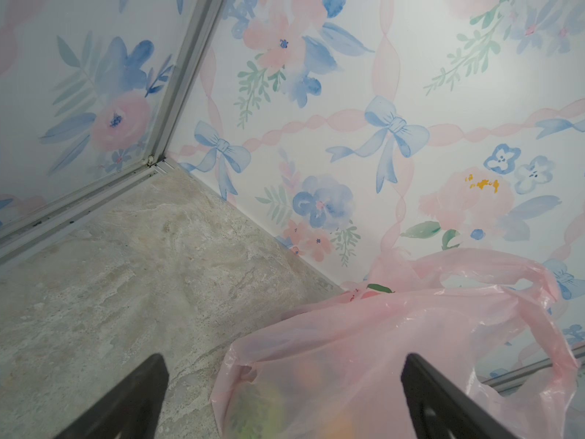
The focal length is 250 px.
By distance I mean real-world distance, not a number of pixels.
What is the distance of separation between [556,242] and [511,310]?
50.2 cm

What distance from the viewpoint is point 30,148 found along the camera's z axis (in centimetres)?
30.9

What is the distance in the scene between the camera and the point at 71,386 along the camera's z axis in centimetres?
25.2

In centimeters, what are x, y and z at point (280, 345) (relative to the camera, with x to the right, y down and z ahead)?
(-1.6, 15.5, 31.8)

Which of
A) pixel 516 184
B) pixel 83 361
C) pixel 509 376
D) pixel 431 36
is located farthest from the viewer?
pixel 509 376

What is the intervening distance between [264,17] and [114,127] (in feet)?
1.09

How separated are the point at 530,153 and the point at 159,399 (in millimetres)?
701

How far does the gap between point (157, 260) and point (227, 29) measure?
424 millimetres

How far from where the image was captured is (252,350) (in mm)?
329

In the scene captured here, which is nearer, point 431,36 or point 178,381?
point 178,381

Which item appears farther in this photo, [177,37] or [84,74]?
[177,37]

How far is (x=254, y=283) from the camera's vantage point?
19.92 inches

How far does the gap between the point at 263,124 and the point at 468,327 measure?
1.604 ft

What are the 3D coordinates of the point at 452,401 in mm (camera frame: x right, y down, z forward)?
(43, 46, 66)

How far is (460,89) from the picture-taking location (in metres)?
0.47

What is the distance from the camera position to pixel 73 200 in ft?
1.34

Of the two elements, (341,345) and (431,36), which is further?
(431,36)

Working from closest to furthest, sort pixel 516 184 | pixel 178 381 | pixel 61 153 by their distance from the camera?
pixel 178 381
pixel 61 153
pixel 516 184

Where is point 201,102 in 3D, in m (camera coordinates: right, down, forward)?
(-0.203, -0.243, 0.546)

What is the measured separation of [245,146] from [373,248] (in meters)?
0.41

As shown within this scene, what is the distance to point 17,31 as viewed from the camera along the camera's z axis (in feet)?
0.74

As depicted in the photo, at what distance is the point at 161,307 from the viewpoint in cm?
36.2

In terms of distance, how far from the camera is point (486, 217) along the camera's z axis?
577mm
